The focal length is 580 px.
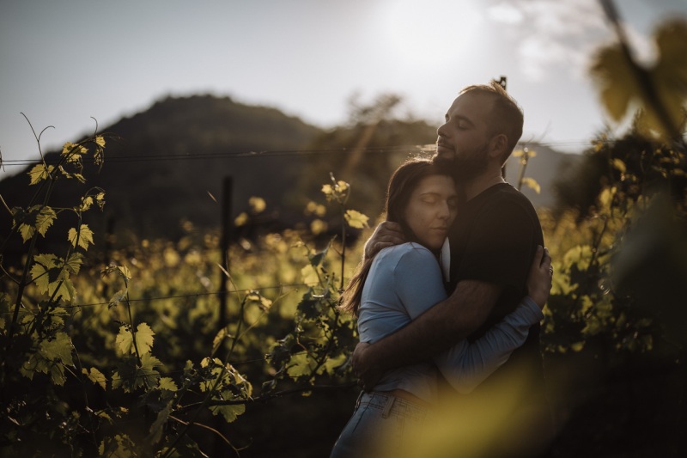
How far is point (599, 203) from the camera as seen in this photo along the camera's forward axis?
171 inches

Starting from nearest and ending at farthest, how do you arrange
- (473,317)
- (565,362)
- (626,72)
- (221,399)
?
(626,72) < (473,317) < (221,399) < (565,362)

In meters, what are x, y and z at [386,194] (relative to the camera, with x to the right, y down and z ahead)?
(0.18, -0.14, 2.43)

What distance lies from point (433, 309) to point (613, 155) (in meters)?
4.07

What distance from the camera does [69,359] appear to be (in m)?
2.16

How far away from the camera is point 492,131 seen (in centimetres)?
229

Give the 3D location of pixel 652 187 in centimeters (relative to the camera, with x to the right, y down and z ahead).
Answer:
(195, -26, 368)

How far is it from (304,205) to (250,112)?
47009 millimetres

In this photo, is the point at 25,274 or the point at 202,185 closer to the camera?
the point at 25,274

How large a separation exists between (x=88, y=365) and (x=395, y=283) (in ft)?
12.0

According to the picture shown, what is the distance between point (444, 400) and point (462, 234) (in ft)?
1.91

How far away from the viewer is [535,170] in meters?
4.14

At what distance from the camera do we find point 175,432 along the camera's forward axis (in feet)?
8.12

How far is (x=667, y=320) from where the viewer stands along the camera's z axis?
3.30m

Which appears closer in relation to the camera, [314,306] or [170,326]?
[314,306]

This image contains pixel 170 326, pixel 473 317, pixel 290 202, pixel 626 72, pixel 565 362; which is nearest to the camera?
pixel 626 72

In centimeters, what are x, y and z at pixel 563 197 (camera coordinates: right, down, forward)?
(1182, -170, 3134)

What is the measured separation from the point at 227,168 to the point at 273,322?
57.8 metres

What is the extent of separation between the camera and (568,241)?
7418mm

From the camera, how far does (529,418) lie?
2141mm

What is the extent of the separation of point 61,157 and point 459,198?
1517 millimetres

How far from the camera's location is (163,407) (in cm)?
224
